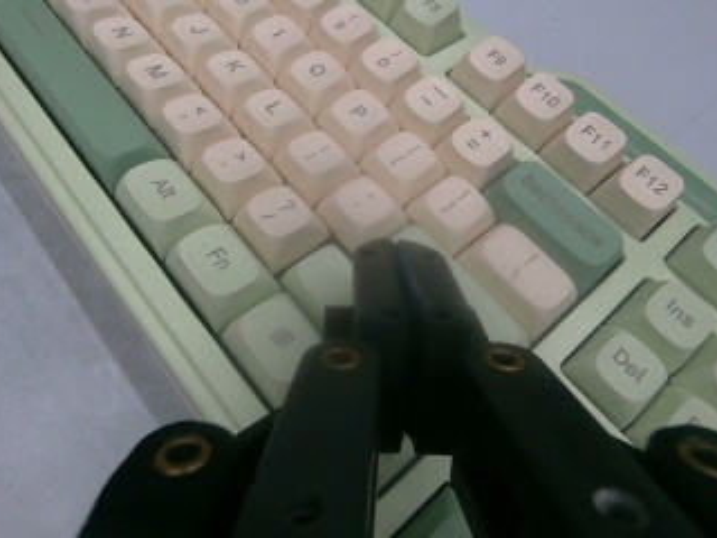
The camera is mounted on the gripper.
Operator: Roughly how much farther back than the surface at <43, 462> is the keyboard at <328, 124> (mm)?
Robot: 27
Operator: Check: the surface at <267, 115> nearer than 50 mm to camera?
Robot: no
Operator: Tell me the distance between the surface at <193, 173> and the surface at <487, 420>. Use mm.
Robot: 95
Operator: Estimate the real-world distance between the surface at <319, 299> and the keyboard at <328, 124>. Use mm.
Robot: 55
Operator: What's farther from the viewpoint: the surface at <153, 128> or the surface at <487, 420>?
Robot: surface at <153, 128>
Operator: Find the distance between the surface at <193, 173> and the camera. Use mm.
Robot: 124
